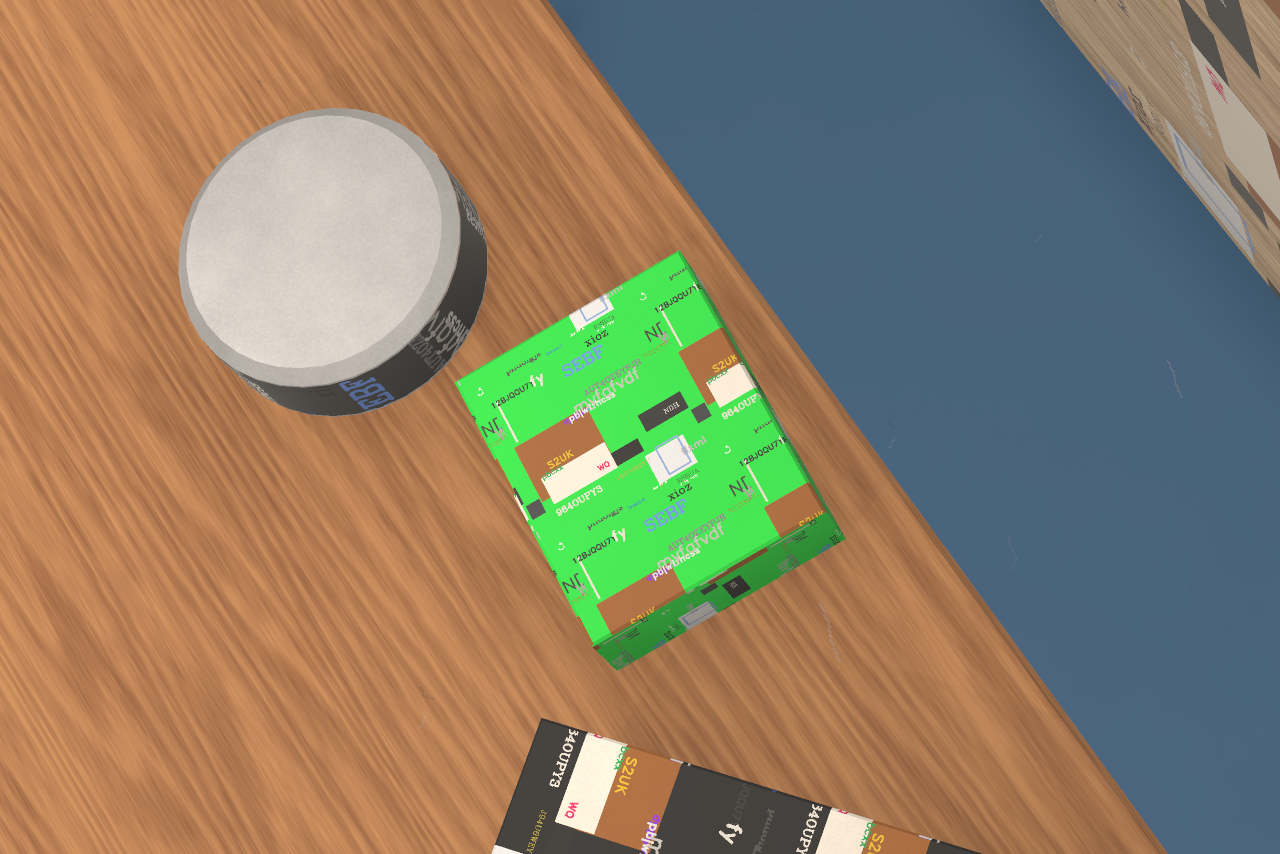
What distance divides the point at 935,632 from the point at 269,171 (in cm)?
23.5

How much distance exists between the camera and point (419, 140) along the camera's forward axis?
109.0 cm

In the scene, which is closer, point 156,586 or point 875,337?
point 156,586

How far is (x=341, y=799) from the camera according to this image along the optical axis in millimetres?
1066

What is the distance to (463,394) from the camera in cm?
106.6

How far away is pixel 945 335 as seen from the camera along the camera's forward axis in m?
1.81

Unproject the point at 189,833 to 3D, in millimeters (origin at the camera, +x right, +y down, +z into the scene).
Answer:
(-127, 115, 1075)

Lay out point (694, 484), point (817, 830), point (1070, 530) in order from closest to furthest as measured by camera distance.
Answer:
point (817, 830) → point (694, 484) → point (1070, 530)

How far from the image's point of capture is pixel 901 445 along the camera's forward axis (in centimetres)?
180.3

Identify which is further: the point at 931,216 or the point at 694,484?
the point at 931,216

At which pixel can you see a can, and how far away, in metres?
[333,262], 1.081 metres

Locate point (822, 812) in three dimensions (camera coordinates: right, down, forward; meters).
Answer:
(0.046, 0.098, 0.972)

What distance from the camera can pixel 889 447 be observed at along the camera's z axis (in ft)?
5.92

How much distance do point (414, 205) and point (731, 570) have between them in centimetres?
14.3

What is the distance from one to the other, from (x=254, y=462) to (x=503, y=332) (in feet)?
0.27

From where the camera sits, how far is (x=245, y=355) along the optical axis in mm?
1079

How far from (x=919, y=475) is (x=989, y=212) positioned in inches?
5.31

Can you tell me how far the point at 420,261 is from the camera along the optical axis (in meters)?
1.07
